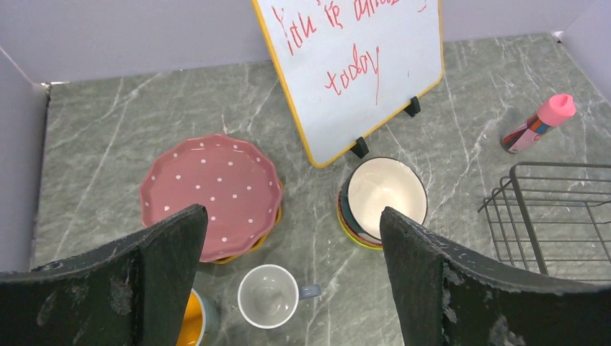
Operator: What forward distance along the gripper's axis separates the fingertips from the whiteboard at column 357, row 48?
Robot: I'd say 0.364 metres.
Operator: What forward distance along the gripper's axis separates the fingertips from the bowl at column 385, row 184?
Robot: I'd say 0.195 metres.
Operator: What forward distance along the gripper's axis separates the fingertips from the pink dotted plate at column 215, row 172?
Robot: I'd say 0.220 metres.
